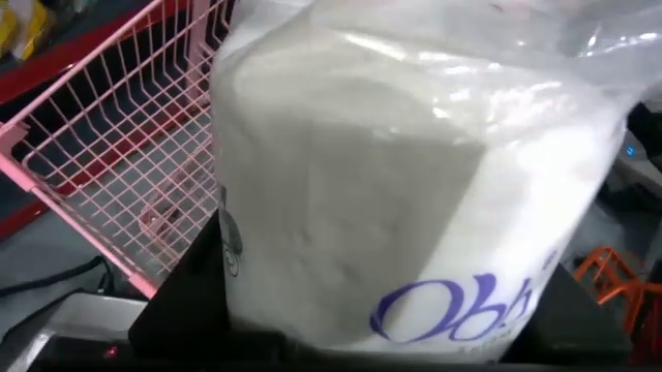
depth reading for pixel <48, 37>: 60.9 cm
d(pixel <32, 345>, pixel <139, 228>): 37.7 cm
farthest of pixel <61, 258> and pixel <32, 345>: Pixel <61, 258>
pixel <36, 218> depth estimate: 96.9 cm
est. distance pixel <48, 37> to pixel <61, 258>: 65.5 cm
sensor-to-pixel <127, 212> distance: 103.1 cm
